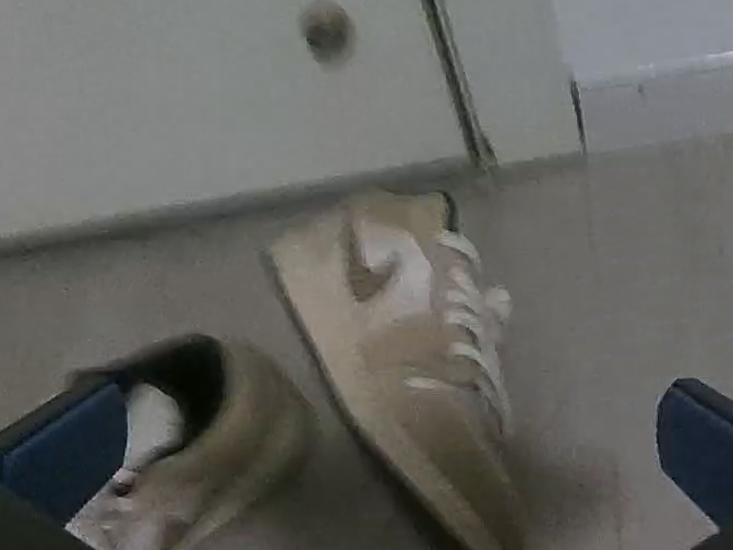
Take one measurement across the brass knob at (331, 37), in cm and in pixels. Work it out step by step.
Actual size ≈ 4.3 cm
Edges: (313, 1), (342, 59)
Size in pixels = √((342 − 313)² + (59 − 1)²) = 65 px
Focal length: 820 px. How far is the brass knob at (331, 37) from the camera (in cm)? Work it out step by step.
Depth = focal length × actual size / size in pixels = 820 × 4.3 / 65 = 54.2 cm
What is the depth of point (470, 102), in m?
0.539
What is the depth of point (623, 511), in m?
0.337
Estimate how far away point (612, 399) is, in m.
0.386
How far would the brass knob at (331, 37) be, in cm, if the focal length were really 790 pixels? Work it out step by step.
Depth = focal length × actual size / size in pixels = 790 × 4.3 / 65 = 52.3 cm
